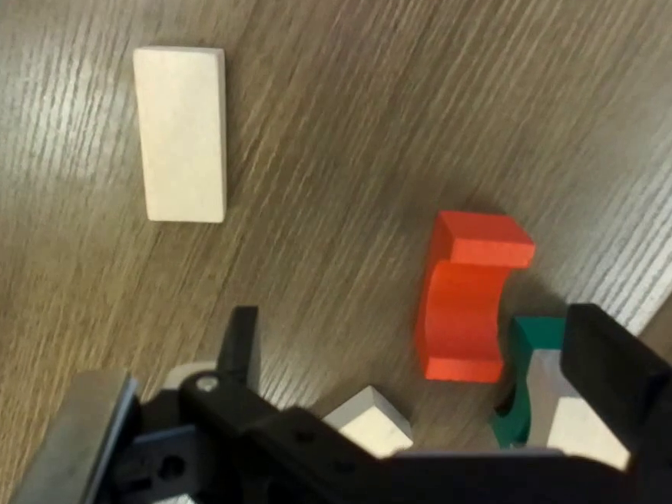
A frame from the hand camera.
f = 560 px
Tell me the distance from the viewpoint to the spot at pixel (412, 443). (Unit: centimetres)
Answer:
25.4 cm.
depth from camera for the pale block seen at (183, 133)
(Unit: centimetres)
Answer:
19.3 cm.
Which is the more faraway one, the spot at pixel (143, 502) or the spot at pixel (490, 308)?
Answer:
The spot at pixel (490, 308).
